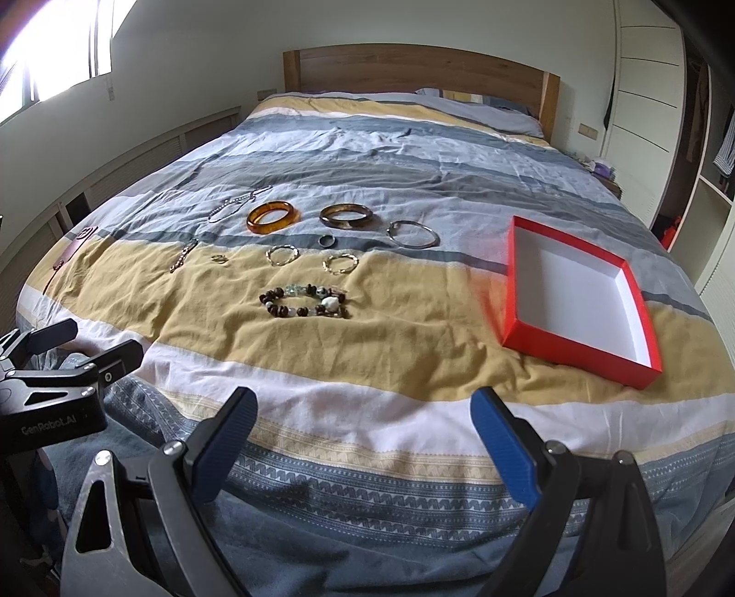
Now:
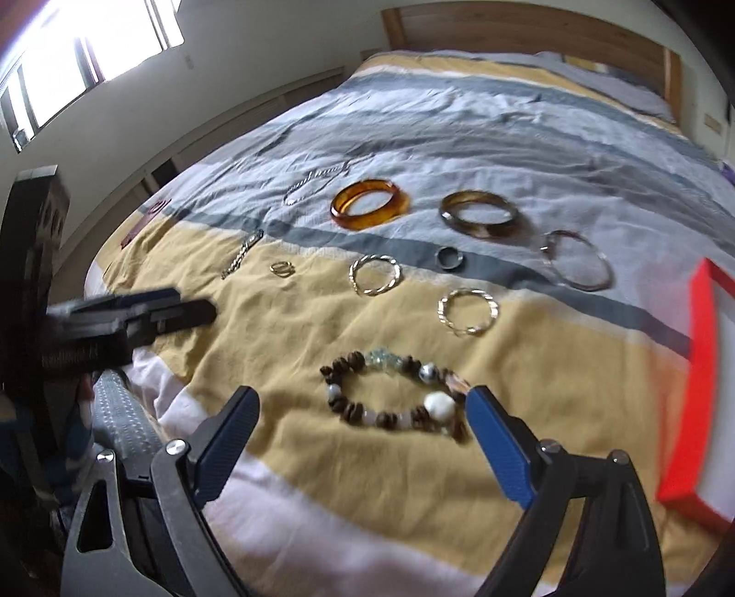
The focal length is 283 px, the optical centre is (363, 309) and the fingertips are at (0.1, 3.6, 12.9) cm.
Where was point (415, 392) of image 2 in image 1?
[315, 301]
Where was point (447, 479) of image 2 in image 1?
[343, 333]
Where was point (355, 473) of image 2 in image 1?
[289, 343]
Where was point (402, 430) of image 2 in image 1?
[312, 315]
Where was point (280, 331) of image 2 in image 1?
[227, 287]
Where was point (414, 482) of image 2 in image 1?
[324, 340]
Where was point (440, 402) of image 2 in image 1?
[329, 300]
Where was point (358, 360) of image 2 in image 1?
[280, 292]
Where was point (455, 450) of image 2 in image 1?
[344, 320]
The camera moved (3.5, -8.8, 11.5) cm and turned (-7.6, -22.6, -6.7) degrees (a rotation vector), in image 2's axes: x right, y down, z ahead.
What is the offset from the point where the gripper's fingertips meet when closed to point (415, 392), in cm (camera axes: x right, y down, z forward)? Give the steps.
Match in image 1: (315, 301)
Lens distortion: small
Without the rotation = (315, 301) rotated by (7.6, 22.6, 6.7) degrees = (432, 263)
Parallax in y = 263 - 392 = -129 px
Pixels from centre = 263 - 309 = -46 px
Depth = (focal length · move down - pixels from centre · move ahead) / parallax = (283 · (-8.8) - (-46) · 11.5) / (-129) = (-2490.4 - (-529)) / (-129) = -1961.4 / (-129) = 15.2 cm
Right of the camera ≈ 2.9 cm
Down from the camera ≈ 4.7 cm
From the fingertips = (right, down, depth) - fingertips = (2.9, 4.7, 15.2) - (0.1, 3.6, 12.9) = (2.8, 1.1, 2.3) cm
Between the fingers? no
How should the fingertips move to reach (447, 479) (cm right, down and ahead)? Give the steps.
Match in image 1: (343, 333)
Lens distortion: too large to triangulate
Depth ≈ 11.3 cm
Right of the camera ≈ 4.0 cm
Down from the camera ≈ 8.1 cm
From the fingertips = (right, down, depth) - fingertips = (4.0, 8.1, 11.3) - (0.1, 3.6, 12.9) = (3.9, 4.5, -1.6) cm
Between the fingers? no
